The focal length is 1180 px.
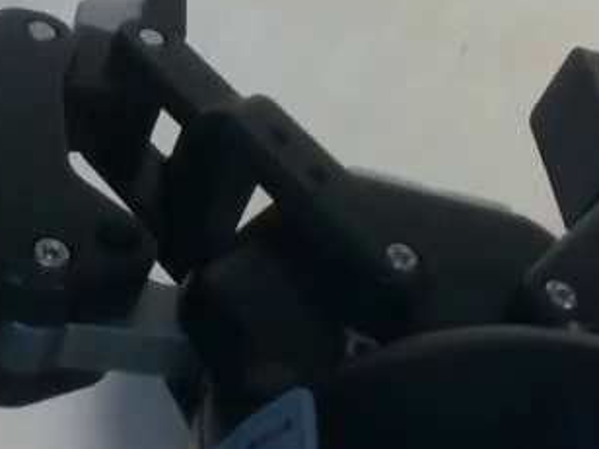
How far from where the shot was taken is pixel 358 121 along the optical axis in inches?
18.79

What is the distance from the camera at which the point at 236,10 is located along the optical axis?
42.3 centimetres

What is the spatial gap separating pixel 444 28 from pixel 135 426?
25.6 cm

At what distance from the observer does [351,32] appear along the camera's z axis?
0.444 metres

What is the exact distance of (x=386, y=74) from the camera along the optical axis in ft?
1.522

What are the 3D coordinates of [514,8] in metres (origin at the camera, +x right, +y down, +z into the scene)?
(0.082, -0.083, 0.457)

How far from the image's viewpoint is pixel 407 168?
0.504 meters

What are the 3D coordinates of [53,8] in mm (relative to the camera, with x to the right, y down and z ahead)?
(-85, -75, 402)

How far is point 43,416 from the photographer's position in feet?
1.835

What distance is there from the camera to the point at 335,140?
482mm

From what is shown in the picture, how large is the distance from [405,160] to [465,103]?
0.115ft

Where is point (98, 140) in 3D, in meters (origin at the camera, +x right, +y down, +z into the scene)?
(-0.031, -0.013, 0.183)

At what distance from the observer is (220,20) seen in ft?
1.392

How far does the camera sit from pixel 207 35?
42.7 cm
